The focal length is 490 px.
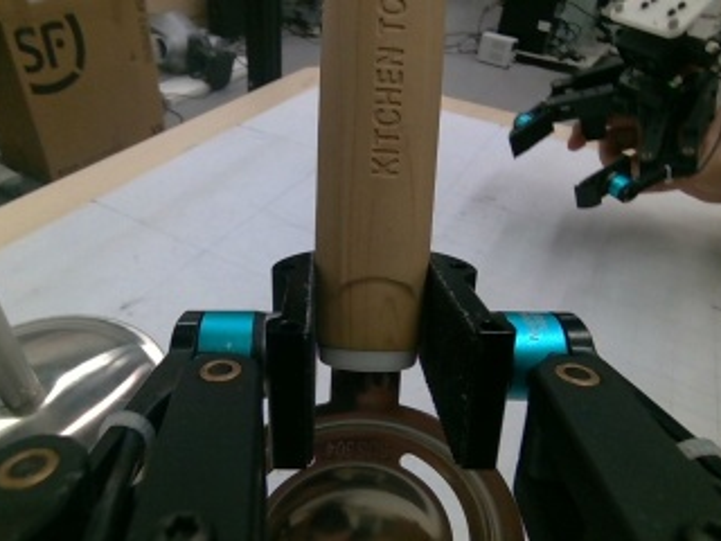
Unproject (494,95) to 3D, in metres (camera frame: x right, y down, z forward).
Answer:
(0.718, -0.944, 2.701)

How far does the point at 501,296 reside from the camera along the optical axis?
0.365 metres

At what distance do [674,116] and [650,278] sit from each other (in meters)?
0.124

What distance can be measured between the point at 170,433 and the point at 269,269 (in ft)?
1.023

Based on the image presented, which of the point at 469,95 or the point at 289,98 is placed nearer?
the point at 289,98

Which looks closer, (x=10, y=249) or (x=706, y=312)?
(x=10, y=249)

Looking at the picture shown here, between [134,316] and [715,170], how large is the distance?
0.454 m

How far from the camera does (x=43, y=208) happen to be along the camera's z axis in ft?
1.367

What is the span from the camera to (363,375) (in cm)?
9.8

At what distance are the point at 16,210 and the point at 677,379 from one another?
0.528m

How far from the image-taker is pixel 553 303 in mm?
365

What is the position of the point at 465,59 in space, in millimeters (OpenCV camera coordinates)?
(670, -1361, 3212)

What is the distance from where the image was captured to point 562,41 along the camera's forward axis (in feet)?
10.296

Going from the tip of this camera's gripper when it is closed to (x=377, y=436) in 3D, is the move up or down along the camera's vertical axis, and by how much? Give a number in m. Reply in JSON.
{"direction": "down", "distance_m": 0.025}

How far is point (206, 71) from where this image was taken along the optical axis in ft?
8.001

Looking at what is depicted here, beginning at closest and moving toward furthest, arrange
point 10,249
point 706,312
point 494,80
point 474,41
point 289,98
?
point 10,249
point 706,312
point 289,98
point 494,80
point 474,41

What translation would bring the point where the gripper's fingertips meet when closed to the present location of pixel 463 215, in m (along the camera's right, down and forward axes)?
(0.091, -0.057, 0.336)

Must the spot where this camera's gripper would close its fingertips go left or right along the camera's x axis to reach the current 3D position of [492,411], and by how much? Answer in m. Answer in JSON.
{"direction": "right", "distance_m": 0.019}

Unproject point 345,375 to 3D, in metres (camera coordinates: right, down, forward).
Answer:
(-0.003, 0.021, 0.099)

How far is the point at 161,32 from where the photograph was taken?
2.394 meters

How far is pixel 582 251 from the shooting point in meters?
0.423

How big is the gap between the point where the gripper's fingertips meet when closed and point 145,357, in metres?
0.217

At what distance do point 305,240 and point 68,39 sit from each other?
1.587m

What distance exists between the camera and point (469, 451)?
0.077m

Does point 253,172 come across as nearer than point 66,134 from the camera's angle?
Yes

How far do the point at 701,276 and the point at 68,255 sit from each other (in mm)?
495

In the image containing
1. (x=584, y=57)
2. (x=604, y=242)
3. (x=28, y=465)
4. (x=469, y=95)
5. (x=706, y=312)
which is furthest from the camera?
(x=584, y=57)
